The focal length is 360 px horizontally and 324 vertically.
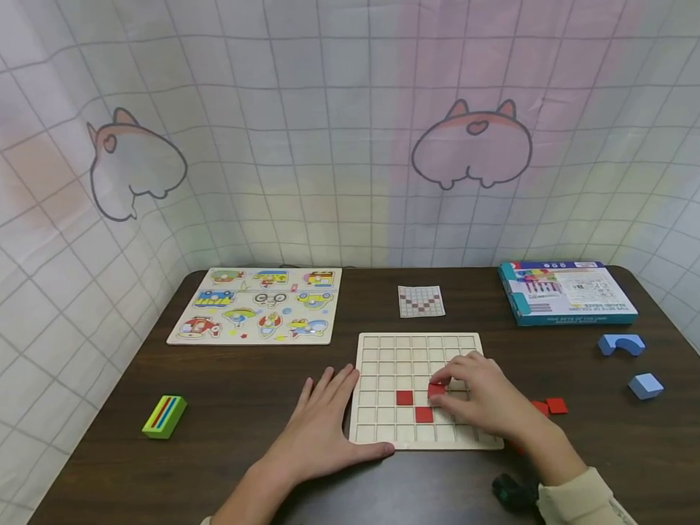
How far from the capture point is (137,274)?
68.4cm

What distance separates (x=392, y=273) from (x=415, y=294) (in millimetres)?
102

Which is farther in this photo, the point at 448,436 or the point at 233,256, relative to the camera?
the point at 233,256

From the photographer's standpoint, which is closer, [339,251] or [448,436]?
[448,436]

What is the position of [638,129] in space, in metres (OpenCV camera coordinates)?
(0.495, -0.254, 0.568)

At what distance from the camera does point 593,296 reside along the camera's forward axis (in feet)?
2.193

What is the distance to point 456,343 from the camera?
648 millimetres

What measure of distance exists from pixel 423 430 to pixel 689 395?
442mm

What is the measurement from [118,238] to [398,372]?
51.4cm

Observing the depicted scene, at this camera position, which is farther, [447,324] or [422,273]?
[422,273]

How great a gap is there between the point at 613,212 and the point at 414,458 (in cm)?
65.4

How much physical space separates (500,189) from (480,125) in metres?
0.145

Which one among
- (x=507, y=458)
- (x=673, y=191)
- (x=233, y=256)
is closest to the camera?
(x=507, y=458)

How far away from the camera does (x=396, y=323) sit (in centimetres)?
70.2

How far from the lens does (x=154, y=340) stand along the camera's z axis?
0.726m

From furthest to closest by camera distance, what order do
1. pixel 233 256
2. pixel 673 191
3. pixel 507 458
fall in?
pixel 233 256, pixel 673 191, pixel 507 458

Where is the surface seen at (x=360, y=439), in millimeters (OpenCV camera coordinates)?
(16, 283, 527)

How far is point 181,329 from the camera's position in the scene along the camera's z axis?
0.737 meters

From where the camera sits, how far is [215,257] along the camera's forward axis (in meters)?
0.883

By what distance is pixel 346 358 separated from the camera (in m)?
0.648

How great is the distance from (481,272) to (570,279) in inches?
7.54

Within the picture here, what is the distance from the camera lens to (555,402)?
53.9cm

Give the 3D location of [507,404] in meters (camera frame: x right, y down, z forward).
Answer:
(0.204, 0.203, 0.448)
